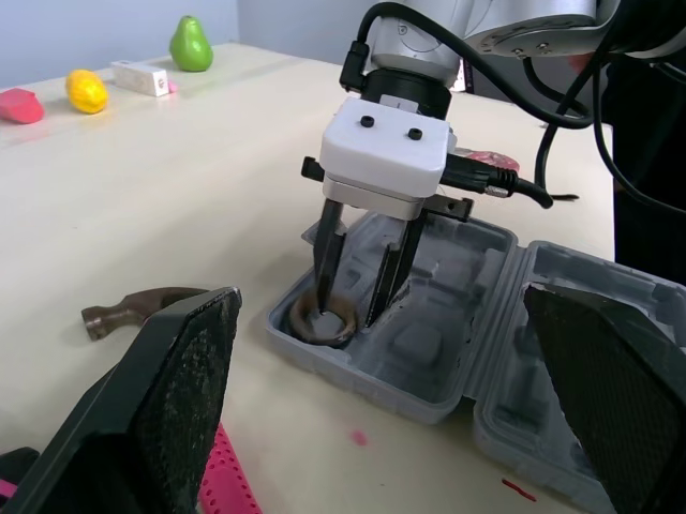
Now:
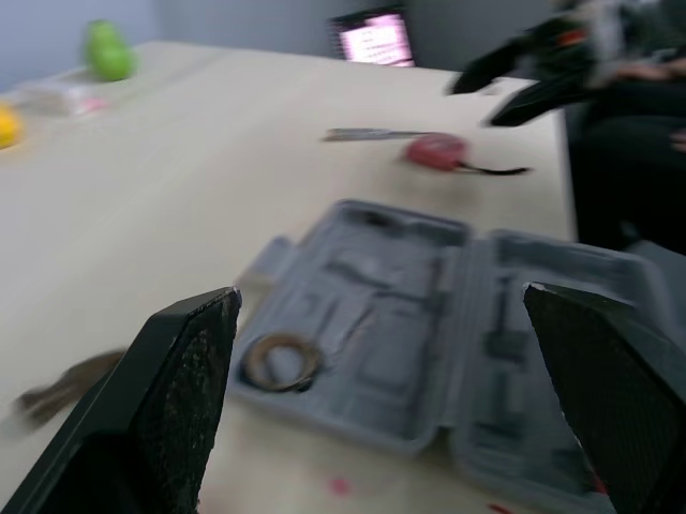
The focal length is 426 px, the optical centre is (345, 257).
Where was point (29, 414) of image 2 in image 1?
[89, 327]
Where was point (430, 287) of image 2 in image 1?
[466, 282]
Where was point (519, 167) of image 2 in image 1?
[570, 194]
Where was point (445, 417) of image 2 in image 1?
[469, 391]
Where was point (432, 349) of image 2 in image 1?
[464, 333]
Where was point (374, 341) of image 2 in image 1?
[409, 318]
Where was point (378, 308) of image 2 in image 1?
[415, 292]
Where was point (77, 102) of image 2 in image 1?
[160, 84]
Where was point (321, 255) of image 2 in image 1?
[367, 239]
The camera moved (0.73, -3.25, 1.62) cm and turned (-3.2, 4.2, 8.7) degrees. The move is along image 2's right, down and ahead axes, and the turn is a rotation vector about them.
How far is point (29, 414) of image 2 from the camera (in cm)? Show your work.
In image 1: (89, 327)
Lens distortion: small
Corrected for the turn = (89, 327) rotated by (3.2, -4.2, -8.7) degrees = (60, 347)
Shift in y = 347 − 414 = -67 px
Pixels from centre = 347 − 257 = 90 px
Depth = (focal length × move down − pixels from centre × move ahead) ÷ shift = (426 × (-3.25) − 90 × 1.62) ÷ (-67) = (-1384.5 − 145.8) ÷ (-67) = -1530.3 ÷ (-67) = 22.8 cm
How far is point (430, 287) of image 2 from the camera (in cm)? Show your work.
In image 1: (466, 282)
Lens distortion: small
Corrected for the turn = (466, 282) rotated by (3.2, -4.2, -8.7) degrees = (433, 242)
Shift in y = 242 − 287 = -45 px
Pixels from centre = 242 − 257 = -15 px
Depth = (focal length × move down − pixels from centre × move ahead) ÷ shift = (426 × (-3.25) − (-15) × 1.62) ÷ (-45) = (-1384.5 − (-24.3)) ÷ (-45) = -1360.2 ÷ (-45) = 30.2 cm
